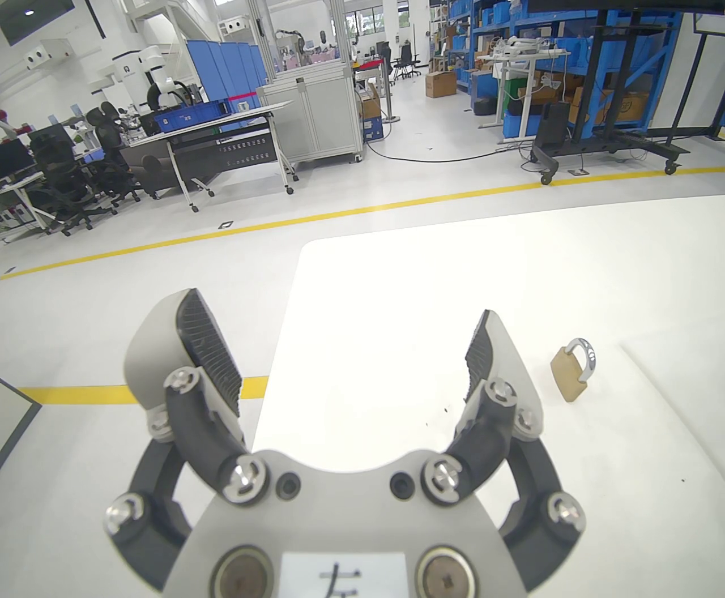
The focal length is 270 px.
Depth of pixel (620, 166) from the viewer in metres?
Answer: About 1.93 m
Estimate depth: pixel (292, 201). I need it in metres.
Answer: About 2.45 m
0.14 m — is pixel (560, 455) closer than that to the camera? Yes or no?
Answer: No
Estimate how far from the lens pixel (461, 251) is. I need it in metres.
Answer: About 0.44 m
